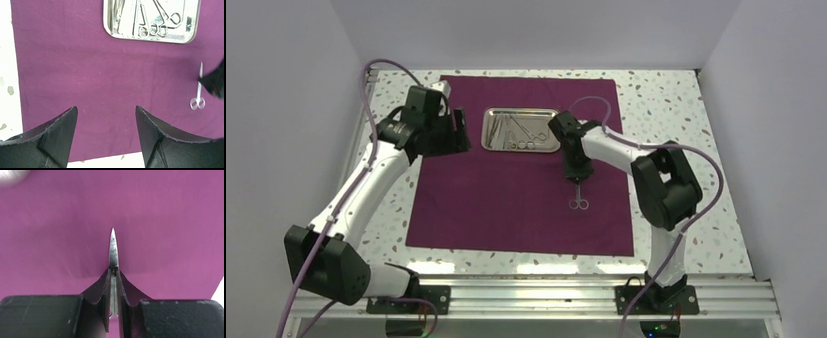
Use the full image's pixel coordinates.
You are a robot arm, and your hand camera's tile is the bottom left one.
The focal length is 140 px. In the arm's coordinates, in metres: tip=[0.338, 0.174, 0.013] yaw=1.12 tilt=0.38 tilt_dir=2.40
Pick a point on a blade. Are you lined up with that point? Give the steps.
Blade: at (112, 248)
Going straight down, the gripper lands at: (113, 272)
Gap right in the image ~ -0.001 m
Gap up in the image ~ 0.029 m
Image right, in the arm's axes = (cos(yaw), sin(yaw)) = (cos(1.12), sin(1.12)) = (0.436, 0.900)
Image up, in the arm's axes = (-sin(yaw), cos(yaw)) = (-0.900, 0.436)
Move = gap right * image right + gap up * image up = -0.001 * (0.436, 0.900) + 0.029 * (-0.900, 0.436) = (-0.027, 0.012) m
Target = tip + move = (0.338, 0.174) + (-0.027, 0.012) = (0.311, 0.186) m
Distance to move = sqrt((-0.027)**2 + 0.012**2) = 0.030 m
Lined up (within 0.02 m)? 0.030 >= 0.02, so no
